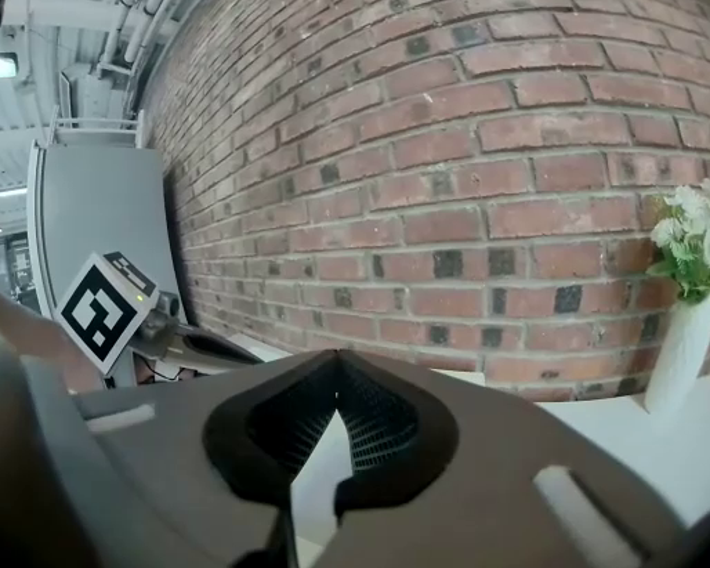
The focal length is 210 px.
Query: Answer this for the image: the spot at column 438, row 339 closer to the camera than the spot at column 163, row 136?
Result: yes
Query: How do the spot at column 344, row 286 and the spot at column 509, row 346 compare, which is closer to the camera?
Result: The spot at column 509, row 346 is closer to the camera.
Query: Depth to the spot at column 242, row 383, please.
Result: It's 0.068m away.
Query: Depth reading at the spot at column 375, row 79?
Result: Roughly 0.249m from the viewpoint.
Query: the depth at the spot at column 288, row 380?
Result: Estimated at 0.076m.
